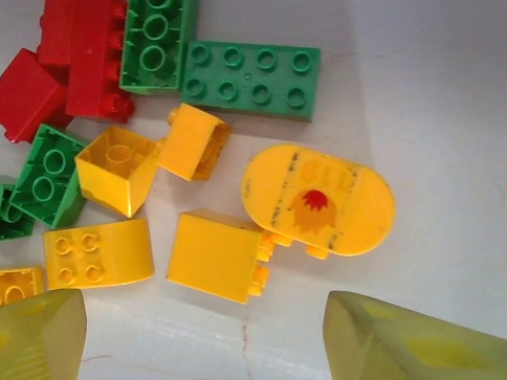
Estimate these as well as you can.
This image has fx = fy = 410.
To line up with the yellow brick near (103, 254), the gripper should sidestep left.
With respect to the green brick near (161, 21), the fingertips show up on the right side of the frame.
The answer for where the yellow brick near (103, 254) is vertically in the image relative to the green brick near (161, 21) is down.
